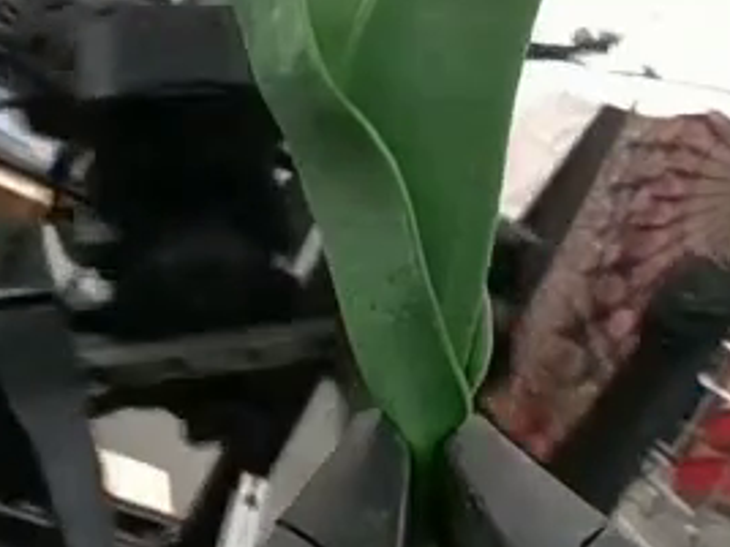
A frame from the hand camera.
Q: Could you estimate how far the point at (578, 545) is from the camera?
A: About 2.8in
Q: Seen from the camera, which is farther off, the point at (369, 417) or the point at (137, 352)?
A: The point at (137, 352)
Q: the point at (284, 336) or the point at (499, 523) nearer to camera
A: The point at (499, 523)
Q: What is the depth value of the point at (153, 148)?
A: About 9.8in
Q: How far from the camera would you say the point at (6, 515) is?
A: About 25.3in
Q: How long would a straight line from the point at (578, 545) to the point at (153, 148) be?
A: About 7.9in
